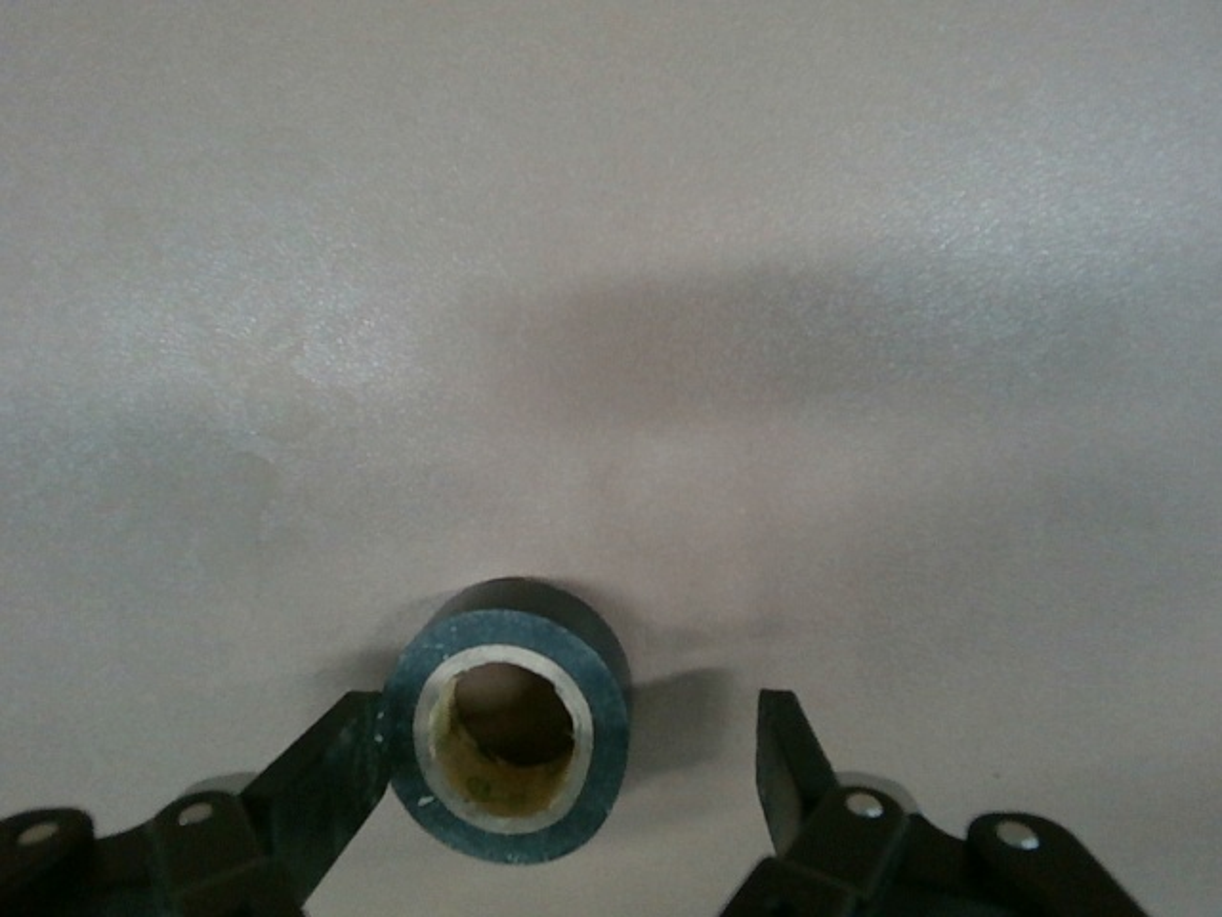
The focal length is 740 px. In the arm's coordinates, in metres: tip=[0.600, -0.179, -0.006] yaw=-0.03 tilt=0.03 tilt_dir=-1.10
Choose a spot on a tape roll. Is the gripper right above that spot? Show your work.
Tape roll: at (512, 723)
Going straight down, the gripper lands at: (570, 746)
Offset right in the picture ≈ -0.012 m
Offset up in the picture ≈ 0.008 m
Picture right, in the arm's axes = (cos(yaw), sin(yaw)) = (cos(-0.03), sin(-0.03)) = (1.000, -0.030)
Picture up, in the arm's axes = (-sin(yaw), cos(yaw)) = (0.030, 1.000)
Move = offset right × picture right + offset up × picture up = -0.012 × (1.000, -0.030) + 0.008 × (0.030, 1.000) = (-0.012, 0.008) m
New position = tip + move = (0.600, -0.179) + (-0.012, 0.008) = (0.588, -0.171) m
Length of the move = √((-0.012)² + 0.008²) = 0.014 m
Lined up (within 0.02 m)? 0.014 < 0.02, so yes
